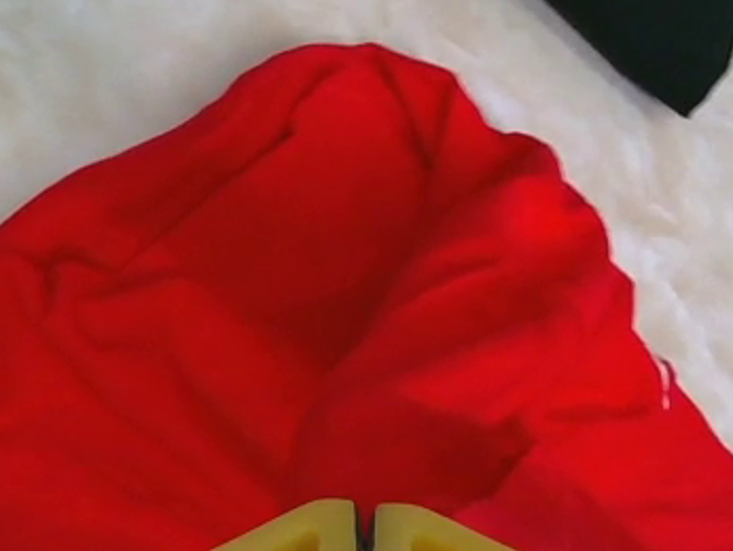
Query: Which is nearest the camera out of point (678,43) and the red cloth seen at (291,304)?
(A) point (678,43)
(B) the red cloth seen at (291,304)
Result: B
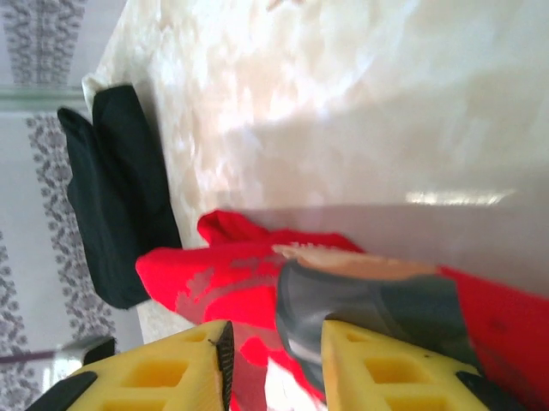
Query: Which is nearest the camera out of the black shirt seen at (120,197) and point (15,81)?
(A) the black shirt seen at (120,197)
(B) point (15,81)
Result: A
